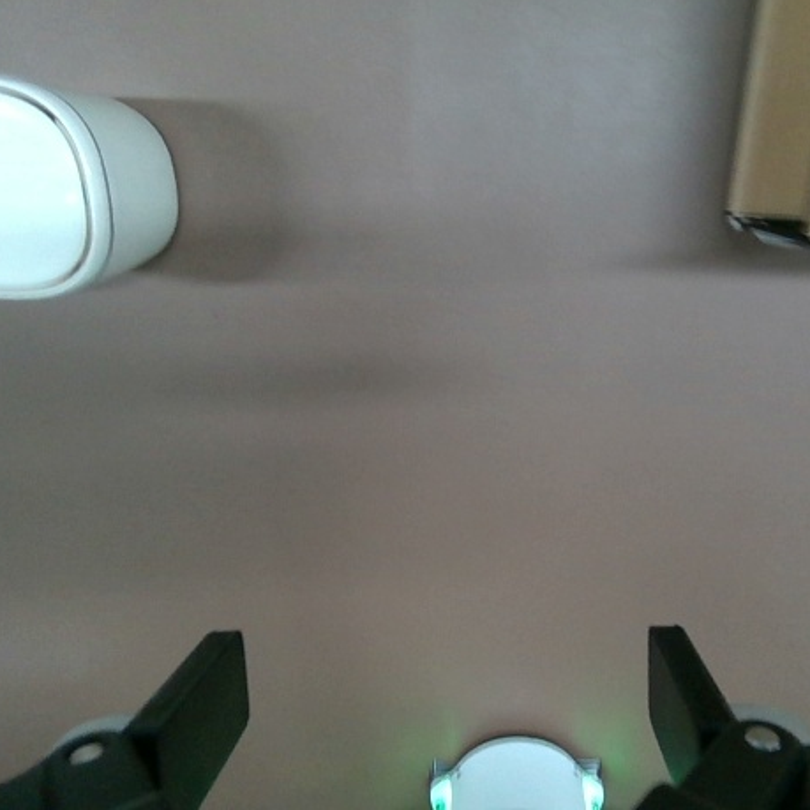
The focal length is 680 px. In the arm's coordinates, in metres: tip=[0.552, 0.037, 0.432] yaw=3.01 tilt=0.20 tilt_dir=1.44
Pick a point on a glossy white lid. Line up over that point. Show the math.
Glossy white lid: pixel (7, 214)
Going straight down, the gripper lands at: (485, 280)
Offset right in the image ~ -0.286 m
Offset up in the image ~ 0.072 m
Image right, in the arm's axes = (cos(yaw), sin(yaw)) = (cos(3.01), sin(3.01)) = (-0.991, 0.131)
Image up, in the arm's axes = (-sin(yaw), cos(yaw)) = (-0.131, -0.991)
Move = offset right * image right + offset up * image up = -0.286 * (-0.991, 0.131) + 0.072 * (-0.131, -0.991) = (0.274, -0.109) m
Target = tip + move = (0.552, 0.037) + (0.274, -0.109) = (0.826, -0.072) m
Distance to move = sqrt(0.274**2 + (-0.109)**2) = 0.295 m
Lined up before the move (within 0.02 m)? 0.295 >= 0.02, so no
